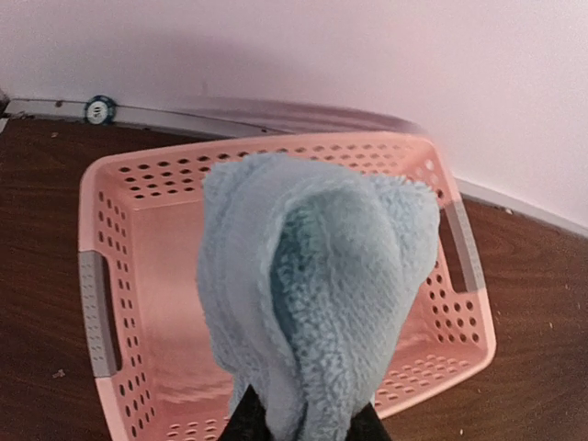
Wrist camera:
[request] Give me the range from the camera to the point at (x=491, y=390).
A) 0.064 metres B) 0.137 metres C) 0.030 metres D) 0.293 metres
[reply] D
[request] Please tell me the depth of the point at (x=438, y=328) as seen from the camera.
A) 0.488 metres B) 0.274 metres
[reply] B
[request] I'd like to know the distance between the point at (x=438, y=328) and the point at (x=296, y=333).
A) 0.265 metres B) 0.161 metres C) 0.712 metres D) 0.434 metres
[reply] A
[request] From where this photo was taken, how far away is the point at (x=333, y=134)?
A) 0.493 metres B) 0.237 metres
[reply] B
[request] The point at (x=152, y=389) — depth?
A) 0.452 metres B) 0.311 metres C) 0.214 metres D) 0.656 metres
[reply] C
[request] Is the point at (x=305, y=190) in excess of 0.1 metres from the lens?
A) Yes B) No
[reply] B
